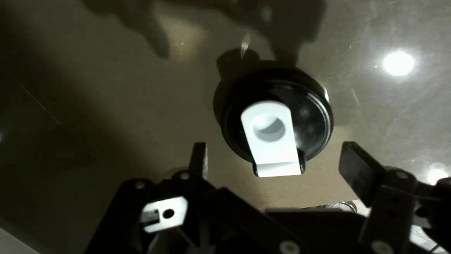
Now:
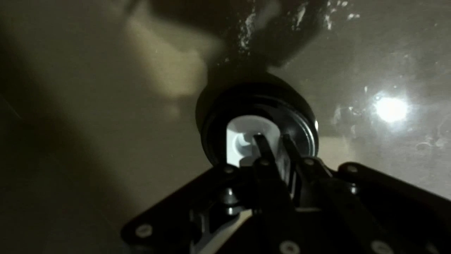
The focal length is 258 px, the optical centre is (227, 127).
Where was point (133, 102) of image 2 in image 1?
[112, 16]
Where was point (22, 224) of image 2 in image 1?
[14, 172]
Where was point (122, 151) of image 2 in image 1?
[111, 84]
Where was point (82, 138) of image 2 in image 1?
[66, 74]
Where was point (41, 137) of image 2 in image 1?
[22, 82]
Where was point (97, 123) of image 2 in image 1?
[78, 52]
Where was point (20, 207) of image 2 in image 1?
[10, 155]
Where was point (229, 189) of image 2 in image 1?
on the gripper
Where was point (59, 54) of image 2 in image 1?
out of view
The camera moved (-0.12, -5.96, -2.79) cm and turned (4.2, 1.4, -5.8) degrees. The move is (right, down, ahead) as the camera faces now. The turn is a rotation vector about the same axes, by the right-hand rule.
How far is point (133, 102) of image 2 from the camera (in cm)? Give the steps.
In image 1: (112, 16)
Lens distortion: small
Corrected for the turn = (112, 16) rotated by (-4.2, -1.4, 5.8) degrees = (119, 26)
Disparity in y = 26 - 102 = -76 px
Pixels from centre = 26 - 127 = -101 px
Depth = (focal length × move down - pixels from centre × move ahead) / disparity = (258 × (-5.96) - (-101) × (-2.79)) / (-76) = (-1537.68 - 281.79) / (-76) = -1819.47 / (-76) = 23.9 cm
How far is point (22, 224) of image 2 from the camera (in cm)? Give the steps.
In image 1: (14, 172)
Lens distortion: small
Corrected for the turn = (14, 172) rotated by (-4.2, -1.4, 5.8) degrees = (-4, 170)
Disparity in y = 170 - 224 = -54 px
Pixels from centre = 170 - 127 = 43 px
Depth = (focal length × move down - pixels from centre × move ahead) / disparity = (258 × (-5.96) - 43 × (-2.79)) / (-54) = (-1537.68 - (-119.97)) / (-54) = -1417.71 / (-54) = 26.3 cm
